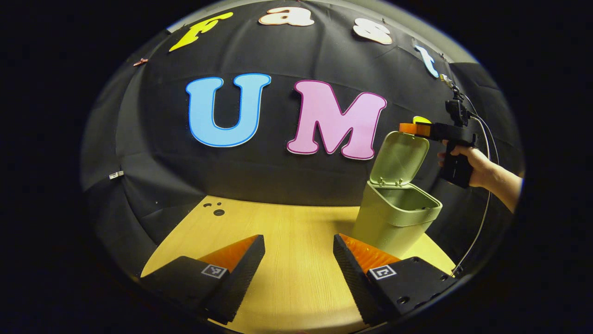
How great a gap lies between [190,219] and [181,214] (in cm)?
14.6

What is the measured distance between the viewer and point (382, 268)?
6.5 centimetres

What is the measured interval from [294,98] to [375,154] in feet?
1.341

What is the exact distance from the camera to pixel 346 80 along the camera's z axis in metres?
0.419

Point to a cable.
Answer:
(477, 232)

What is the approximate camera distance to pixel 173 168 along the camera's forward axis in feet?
1.583

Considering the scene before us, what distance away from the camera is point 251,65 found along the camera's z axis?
364 millimetres

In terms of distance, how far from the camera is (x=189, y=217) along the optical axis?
473 mm

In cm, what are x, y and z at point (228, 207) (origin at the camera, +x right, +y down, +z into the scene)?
(-31.8, 19.1, 60.9)

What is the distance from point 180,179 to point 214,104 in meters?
0.414

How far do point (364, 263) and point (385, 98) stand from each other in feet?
2.085

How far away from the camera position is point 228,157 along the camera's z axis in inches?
20.16

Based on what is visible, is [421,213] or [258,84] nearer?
[421,213]

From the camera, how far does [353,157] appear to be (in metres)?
0.557

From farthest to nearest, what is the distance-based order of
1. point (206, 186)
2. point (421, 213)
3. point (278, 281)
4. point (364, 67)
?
point (206, 186) > point (364, 67) > point (278, 281) > point (421, 213)

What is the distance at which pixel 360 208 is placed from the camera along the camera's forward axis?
0.432 metres

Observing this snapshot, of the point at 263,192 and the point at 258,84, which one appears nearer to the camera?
the point at 258,84

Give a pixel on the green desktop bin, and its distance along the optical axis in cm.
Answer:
[393,225], 25.4 cm

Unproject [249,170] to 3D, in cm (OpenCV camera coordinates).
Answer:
(-19.0, 0.1, 55.3)

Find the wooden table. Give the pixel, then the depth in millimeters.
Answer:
[287, 283], 294 millimeters
